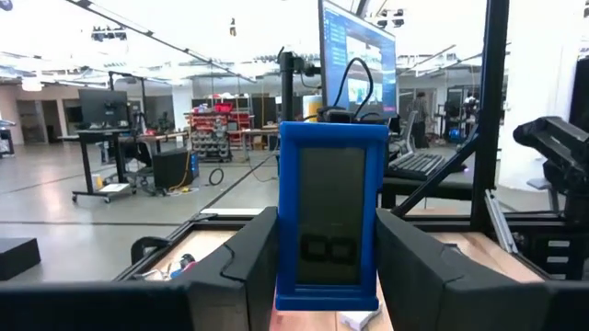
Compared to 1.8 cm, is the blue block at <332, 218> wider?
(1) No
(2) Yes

(2) Yes

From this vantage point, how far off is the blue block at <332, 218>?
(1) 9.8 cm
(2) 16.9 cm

(1) 9.8 cm

